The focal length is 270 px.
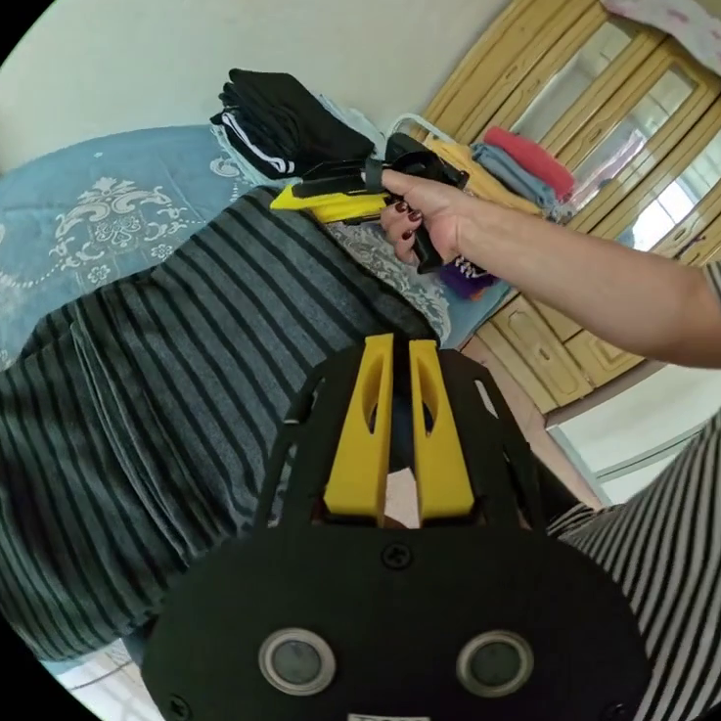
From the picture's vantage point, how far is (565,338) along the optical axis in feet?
4.587

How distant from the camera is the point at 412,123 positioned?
118.5cm

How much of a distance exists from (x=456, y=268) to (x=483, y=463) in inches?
27.91

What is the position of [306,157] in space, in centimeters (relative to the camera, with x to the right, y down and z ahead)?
(-15.2, -50.6, 57.6)

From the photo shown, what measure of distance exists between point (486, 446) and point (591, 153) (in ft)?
5.302

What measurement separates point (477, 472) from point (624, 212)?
4.922 feet

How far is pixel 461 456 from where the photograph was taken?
7.1 centimetres

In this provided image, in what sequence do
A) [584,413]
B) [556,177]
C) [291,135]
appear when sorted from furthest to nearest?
1. [584,413]
2. [556,177]
3. [291,135]

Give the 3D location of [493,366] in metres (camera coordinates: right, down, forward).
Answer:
(0.876, 0.044, 1.678)

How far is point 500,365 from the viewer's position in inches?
68.18

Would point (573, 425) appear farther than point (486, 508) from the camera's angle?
Yes

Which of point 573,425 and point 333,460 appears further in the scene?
point 573,425

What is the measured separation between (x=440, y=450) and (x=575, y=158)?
1.599m

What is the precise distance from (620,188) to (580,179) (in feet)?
0.732

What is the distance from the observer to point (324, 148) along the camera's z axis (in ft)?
1.947

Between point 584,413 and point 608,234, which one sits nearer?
point 608,234

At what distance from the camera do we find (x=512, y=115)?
0.886 metres

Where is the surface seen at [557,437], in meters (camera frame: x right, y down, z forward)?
(1.399, 0.581, 1.613)

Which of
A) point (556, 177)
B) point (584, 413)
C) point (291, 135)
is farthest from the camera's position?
point (584, 413)

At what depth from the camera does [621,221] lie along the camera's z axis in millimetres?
774

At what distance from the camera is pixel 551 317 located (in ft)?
4.572

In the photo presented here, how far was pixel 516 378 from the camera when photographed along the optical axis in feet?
5.675

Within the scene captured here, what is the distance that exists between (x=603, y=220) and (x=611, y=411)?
3.877 feet
